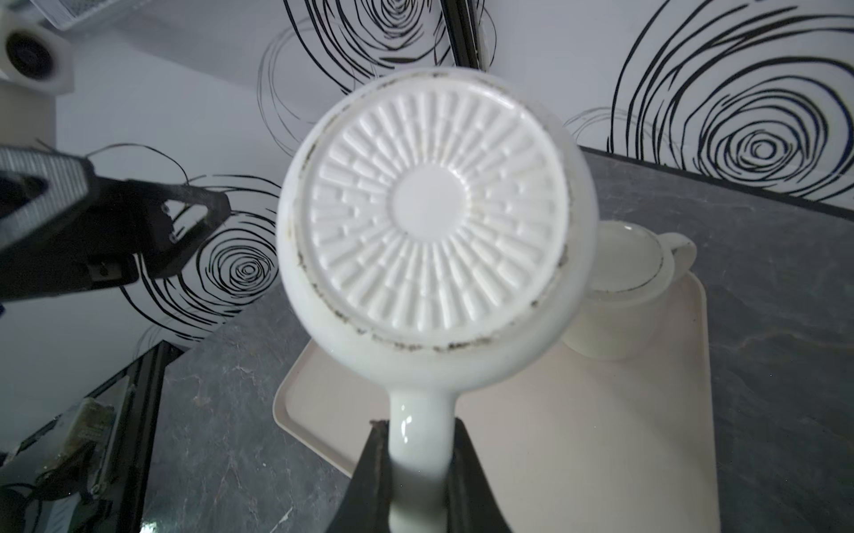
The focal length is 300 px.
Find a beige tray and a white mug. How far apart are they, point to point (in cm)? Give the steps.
Beige tray: at (594, 435), depth ≈ 22.7 cm
White mug: at (642, 260), depth ≈ 21.2 cm
Gap across the image ≈ 12.8 cm
Depth gap = 22.7 - 21.2 = 1.5 cm
Distance = √(gap across the image² + depth gap²) = √(12.8² + 1.5²) = 12.9 cm
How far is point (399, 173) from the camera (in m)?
0.08
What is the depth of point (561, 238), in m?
0.07
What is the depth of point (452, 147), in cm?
8.2
